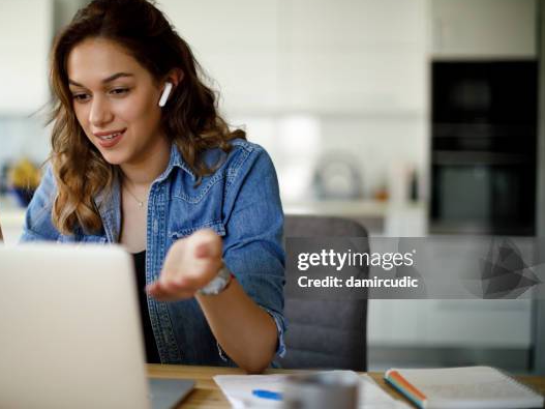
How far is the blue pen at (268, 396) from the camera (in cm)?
86.7
